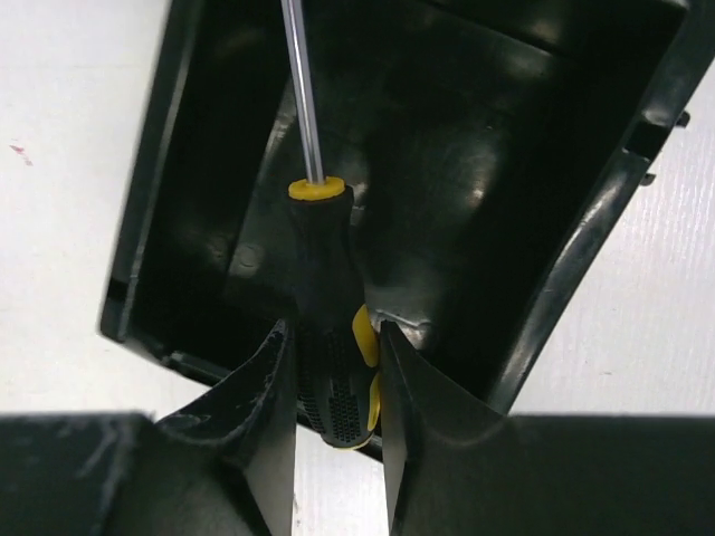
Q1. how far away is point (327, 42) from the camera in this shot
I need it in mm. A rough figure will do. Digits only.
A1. 184

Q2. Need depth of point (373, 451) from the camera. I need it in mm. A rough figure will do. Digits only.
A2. 181

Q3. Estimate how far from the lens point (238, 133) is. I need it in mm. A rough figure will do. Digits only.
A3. 166

